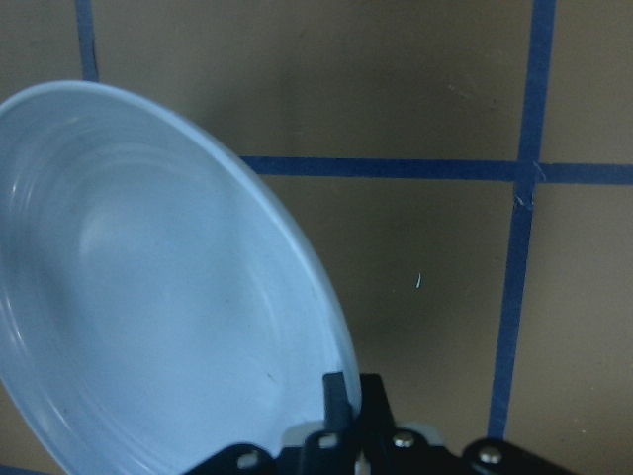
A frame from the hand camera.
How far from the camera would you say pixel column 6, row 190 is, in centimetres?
17.8
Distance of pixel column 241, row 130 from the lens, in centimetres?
25.1
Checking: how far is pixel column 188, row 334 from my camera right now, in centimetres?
18.6
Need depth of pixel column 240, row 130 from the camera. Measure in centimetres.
25.1
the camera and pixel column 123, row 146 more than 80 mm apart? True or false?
True.
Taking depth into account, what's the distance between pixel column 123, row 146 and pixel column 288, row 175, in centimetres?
10.2
